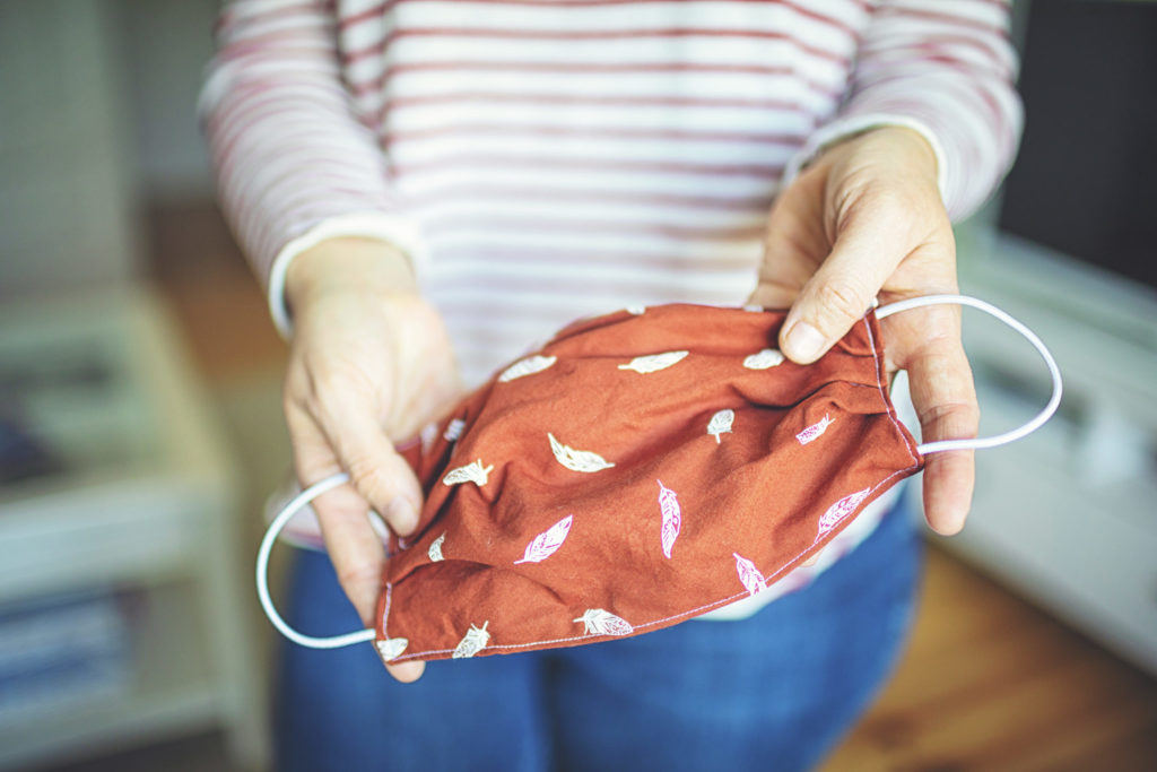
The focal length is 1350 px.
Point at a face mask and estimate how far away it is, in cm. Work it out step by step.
Position in the image: (640, 480)
Endpoints: (270, 614), (1033, 336)
Span in pixels = √((1033 − 270)² + (614 − 336)²) = 812 px
Actual span ≈ 30.8 cm
Distance = focal length × actual span ÷ span in pixels = 1350 × 30.8 ÷ 812 = 51.2 cm
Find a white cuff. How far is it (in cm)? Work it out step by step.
Position in the image: (337, 230)
Endpoints: (269, 286), (410, 219)
Span in pixels = √((410 − 269)² + (286 − 219)²) = 156 px
Actual span ≈ 6.9 cm
Distance = focal length × actual span ÷ span in pixels = 1350 × 6.9 ÷ 156 = 59.7 cm
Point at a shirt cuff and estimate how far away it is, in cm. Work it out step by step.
Position in the image: (858, 128)
Endpoints: (791, 156), (940, 141)
Span in pixels = √((940 − 791)² + (156 − 141)²) = 150 px
Actual span ≈ 6.1 cm
Distance = focal length × actual span ÷ span in pixels = 1350 × 6.1 ÷ 150 = 54.9 cm
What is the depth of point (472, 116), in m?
0.622
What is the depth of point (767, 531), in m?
0.486
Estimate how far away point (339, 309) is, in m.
0.563
